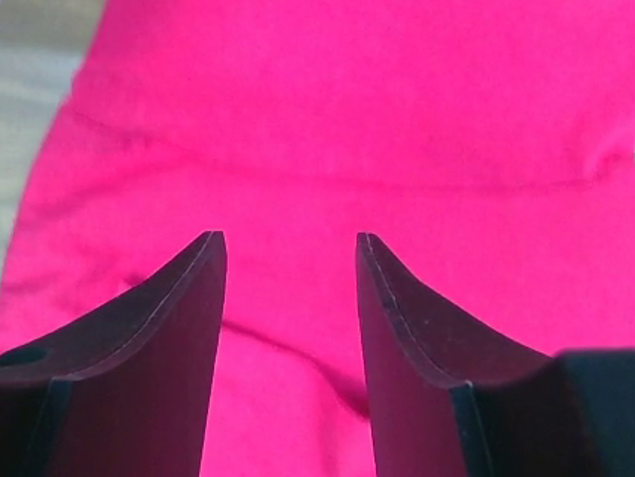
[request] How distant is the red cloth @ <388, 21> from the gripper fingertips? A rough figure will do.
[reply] roughly 0.11 m
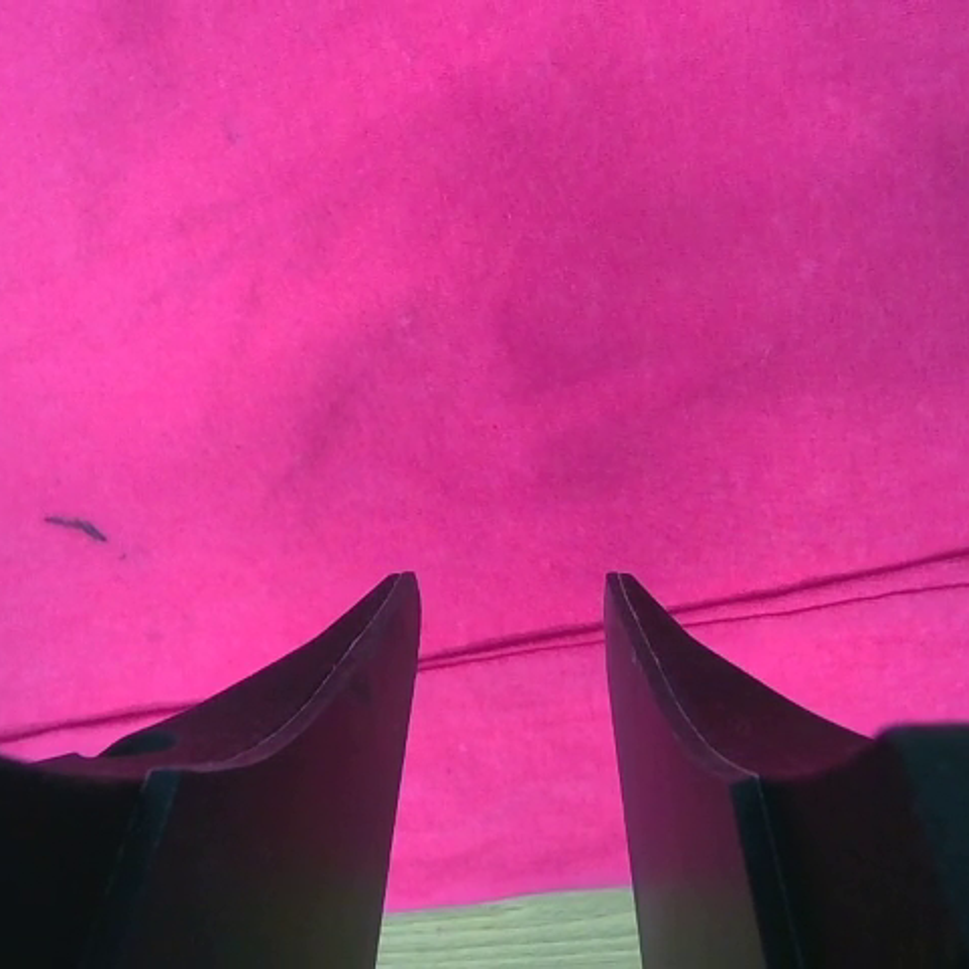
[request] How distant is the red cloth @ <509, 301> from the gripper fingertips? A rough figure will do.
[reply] roughly 0.07 m
